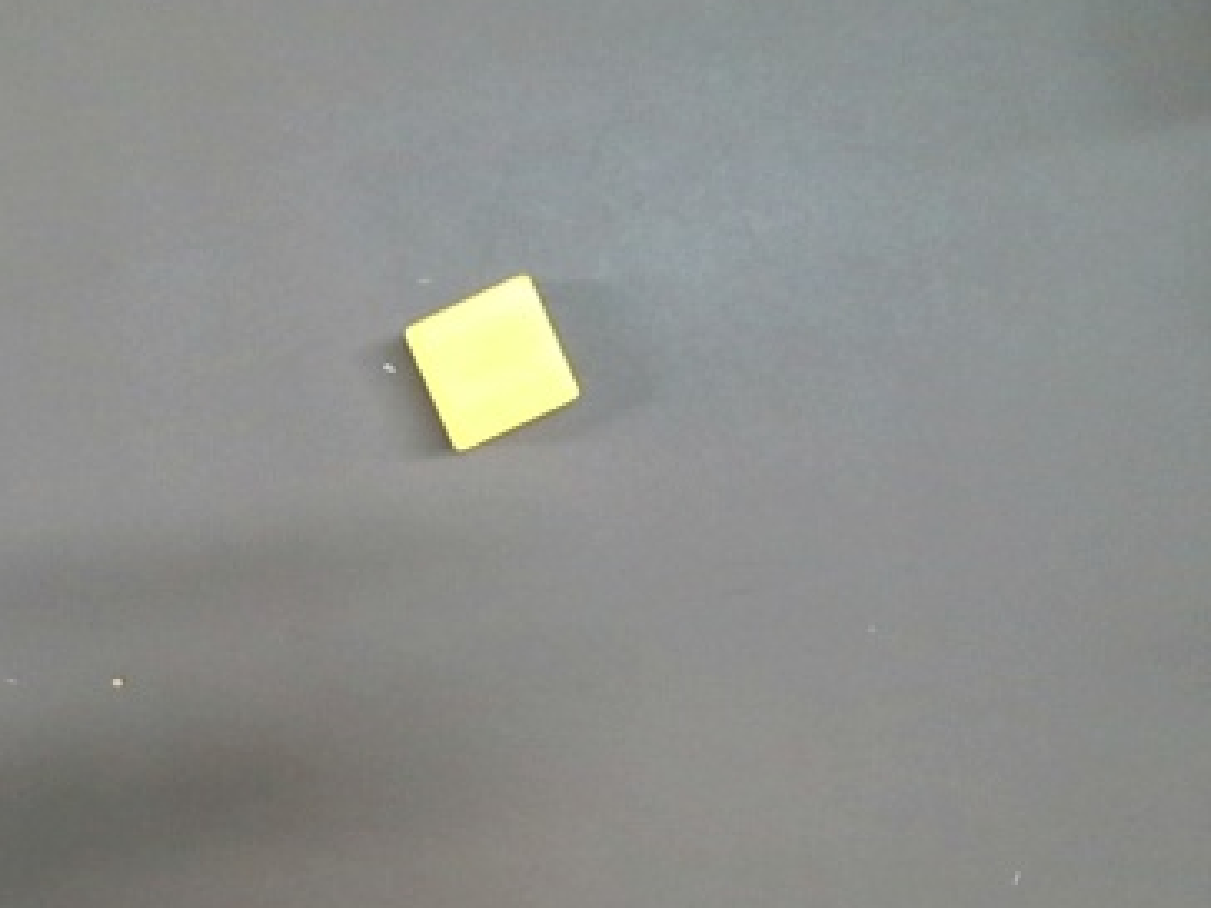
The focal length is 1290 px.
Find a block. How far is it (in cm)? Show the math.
Pixel: (490, 360)
Edge pixels: (424, 394), (561, 332)
Size in pixels = √((561 - 424)² + (394 - 332)²) = 150 px
Actual size ≈ 5.4 cm
Distance from the camera = focal length × actual size / size in pixels = 1290 × 5.4 / 150 = 46.4 cm
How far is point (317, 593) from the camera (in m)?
0.531
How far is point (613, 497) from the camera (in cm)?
52.0
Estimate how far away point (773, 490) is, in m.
0.518
